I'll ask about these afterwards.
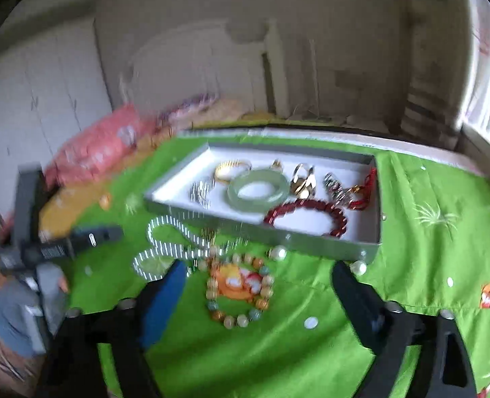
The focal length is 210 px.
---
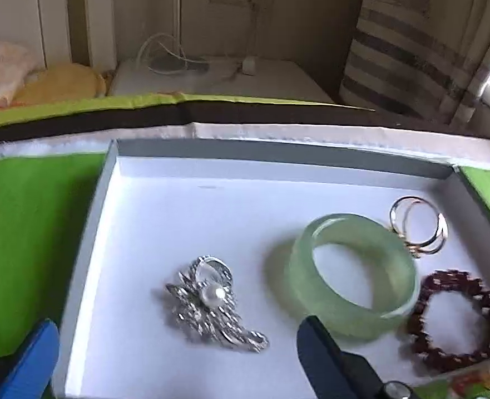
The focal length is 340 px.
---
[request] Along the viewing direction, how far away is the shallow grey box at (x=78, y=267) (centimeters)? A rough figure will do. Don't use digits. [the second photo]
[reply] Thirteen centimetres
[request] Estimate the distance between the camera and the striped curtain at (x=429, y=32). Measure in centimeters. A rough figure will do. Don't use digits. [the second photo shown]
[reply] Sixty-two centimetres
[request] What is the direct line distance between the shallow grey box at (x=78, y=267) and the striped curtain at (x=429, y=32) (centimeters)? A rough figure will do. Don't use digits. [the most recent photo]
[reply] Eighty-one centimetres
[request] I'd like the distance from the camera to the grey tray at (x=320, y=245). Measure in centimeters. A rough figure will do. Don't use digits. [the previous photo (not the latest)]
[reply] Seventeen centimetres
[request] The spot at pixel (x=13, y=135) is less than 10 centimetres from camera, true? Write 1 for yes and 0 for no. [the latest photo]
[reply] 0
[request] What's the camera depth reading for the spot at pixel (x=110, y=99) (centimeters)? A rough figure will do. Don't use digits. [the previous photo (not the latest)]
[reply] One hundred seventy-nine centimetres
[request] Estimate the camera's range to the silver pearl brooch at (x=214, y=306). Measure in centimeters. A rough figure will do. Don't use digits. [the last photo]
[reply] Sixteen centimetres
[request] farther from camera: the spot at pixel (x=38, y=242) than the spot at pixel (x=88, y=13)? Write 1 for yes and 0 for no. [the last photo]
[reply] 0
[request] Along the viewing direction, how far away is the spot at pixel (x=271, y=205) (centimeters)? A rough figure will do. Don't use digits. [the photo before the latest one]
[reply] Twenty-three centimetres
